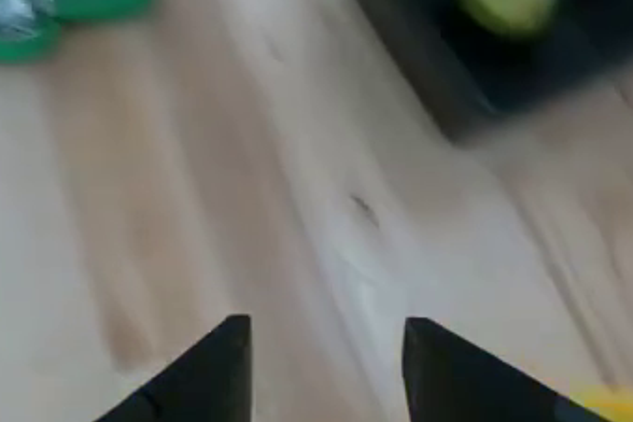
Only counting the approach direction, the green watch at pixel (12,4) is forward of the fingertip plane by 0.15m.
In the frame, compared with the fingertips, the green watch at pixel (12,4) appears higher.
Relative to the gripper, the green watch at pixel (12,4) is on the left.
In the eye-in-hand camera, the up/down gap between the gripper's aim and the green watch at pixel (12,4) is 0.06m up.
